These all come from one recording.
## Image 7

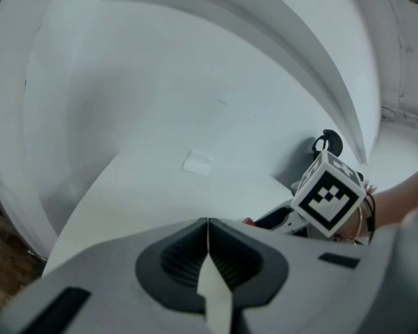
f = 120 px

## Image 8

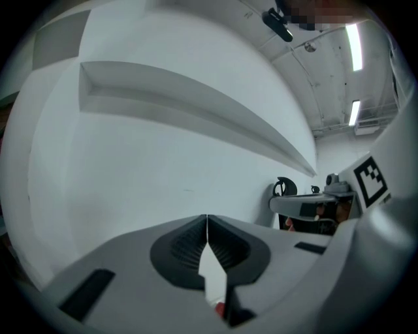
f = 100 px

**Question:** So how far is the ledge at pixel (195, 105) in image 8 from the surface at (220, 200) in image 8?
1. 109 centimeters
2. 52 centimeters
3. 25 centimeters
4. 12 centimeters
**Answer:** 2

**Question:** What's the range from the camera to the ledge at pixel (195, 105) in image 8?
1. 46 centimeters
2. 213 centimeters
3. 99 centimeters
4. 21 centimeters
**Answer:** 1

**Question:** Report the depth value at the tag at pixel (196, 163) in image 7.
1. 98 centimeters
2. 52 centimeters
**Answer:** 2

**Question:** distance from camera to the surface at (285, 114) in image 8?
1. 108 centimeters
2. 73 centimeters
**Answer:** 2

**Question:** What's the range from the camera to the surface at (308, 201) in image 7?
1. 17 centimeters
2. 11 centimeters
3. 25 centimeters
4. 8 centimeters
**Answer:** 2

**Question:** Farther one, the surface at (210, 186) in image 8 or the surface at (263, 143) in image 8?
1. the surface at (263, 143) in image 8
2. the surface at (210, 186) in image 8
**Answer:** 1

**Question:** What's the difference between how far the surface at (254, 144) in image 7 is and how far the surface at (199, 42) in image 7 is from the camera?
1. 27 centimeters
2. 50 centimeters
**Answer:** 1

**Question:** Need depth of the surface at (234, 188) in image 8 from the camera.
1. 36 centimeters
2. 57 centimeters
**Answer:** 2

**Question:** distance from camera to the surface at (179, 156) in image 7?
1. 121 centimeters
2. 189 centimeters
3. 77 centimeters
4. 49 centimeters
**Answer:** 4

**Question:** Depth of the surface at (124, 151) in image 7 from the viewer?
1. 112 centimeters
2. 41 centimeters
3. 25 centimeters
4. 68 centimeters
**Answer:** 2

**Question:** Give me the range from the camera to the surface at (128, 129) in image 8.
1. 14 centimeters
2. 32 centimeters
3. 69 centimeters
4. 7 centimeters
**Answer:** 2

